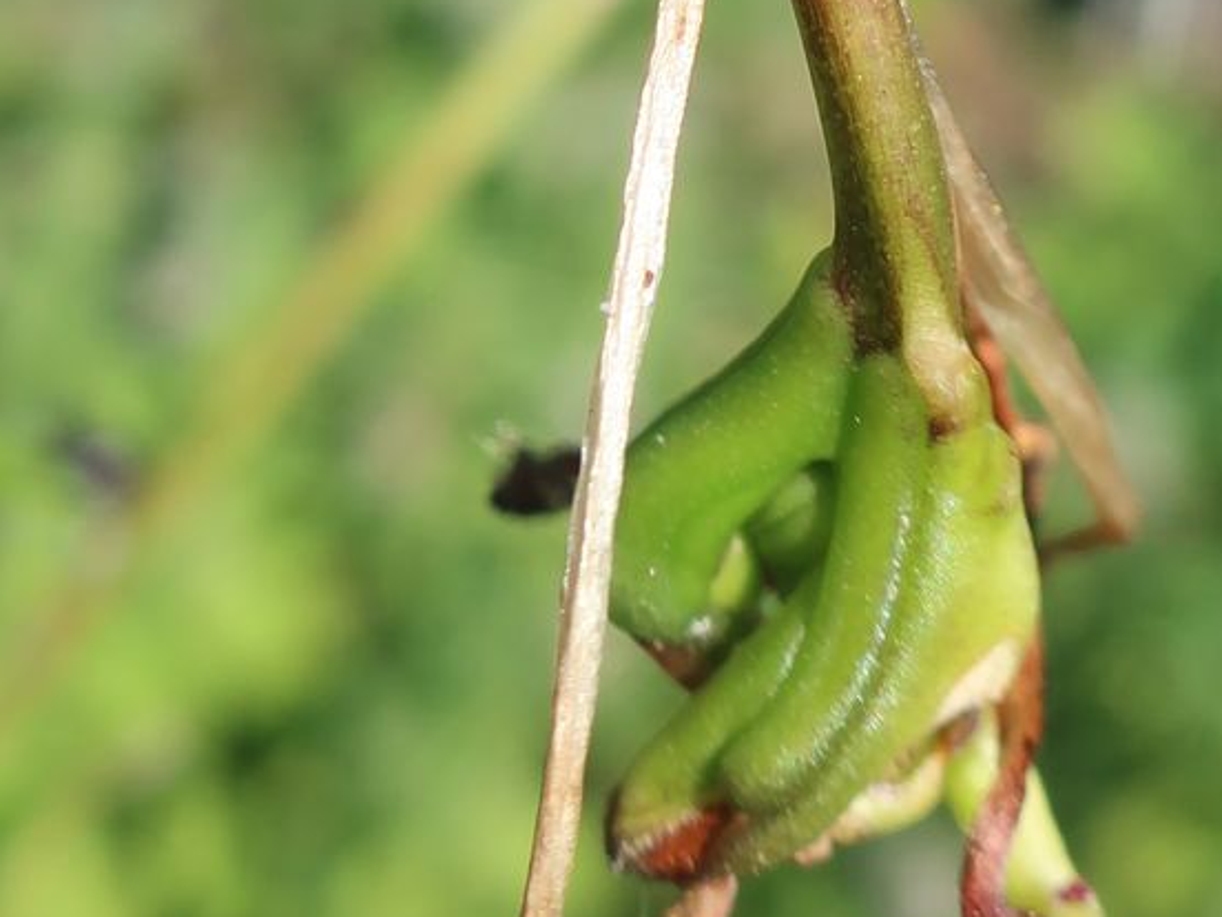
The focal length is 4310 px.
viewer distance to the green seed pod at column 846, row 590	0.168 meters
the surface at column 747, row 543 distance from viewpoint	0.174 meters
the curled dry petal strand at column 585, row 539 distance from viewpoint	0.160 meters
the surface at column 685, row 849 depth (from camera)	0.173 meters
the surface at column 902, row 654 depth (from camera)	0.168 meters
